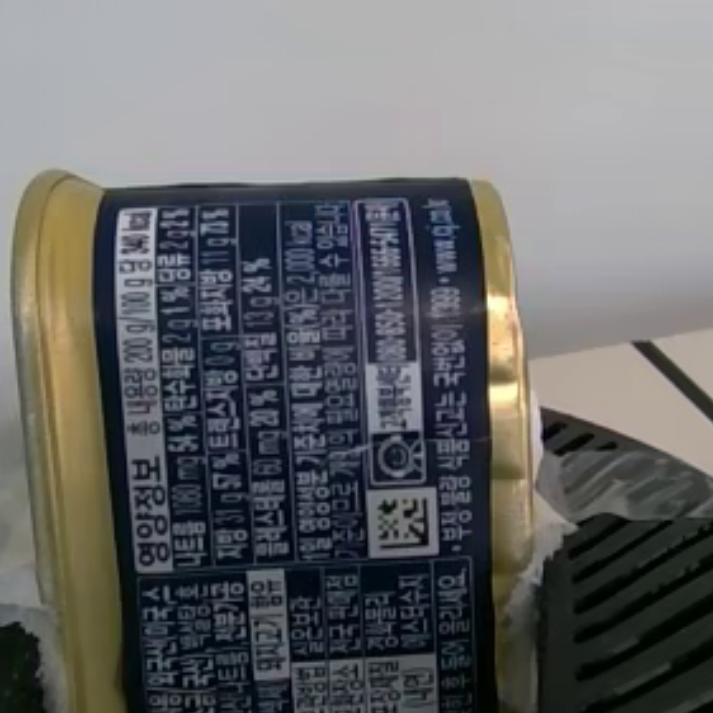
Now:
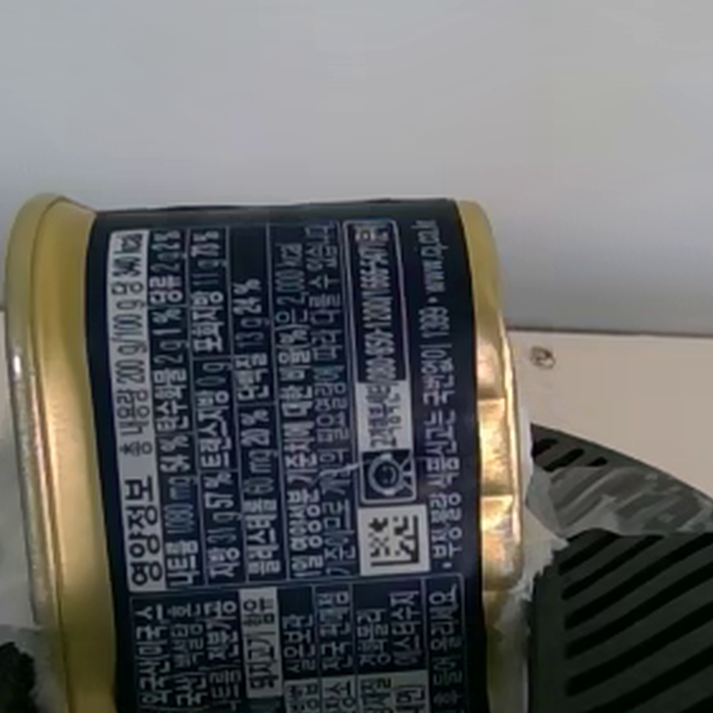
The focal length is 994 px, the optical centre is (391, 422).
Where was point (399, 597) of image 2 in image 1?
moved
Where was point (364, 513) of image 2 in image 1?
moved
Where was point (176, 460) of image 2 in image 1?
moved
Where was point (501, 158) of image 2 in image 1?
hidden
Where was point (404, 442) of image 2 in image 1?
moved
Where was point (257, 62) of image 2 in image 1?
hidden
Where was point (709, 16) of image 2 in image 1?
[512, 73]
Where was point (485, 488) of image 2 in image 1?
moved
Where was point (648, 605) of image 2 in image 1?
on the gripper
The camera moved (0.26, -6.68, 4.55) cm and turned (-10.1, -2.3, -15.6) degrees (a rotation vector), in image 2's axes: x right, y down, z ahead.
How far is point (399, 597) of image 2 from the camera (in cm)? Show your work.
In image 1: it moved, so can't triangulate
Estimated depth ≈ 9.6 cm
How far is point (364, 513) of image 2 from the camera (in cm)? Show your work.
In image 1: it moved, so can't triangulate
Estimated depth ≈ 9.5 cm
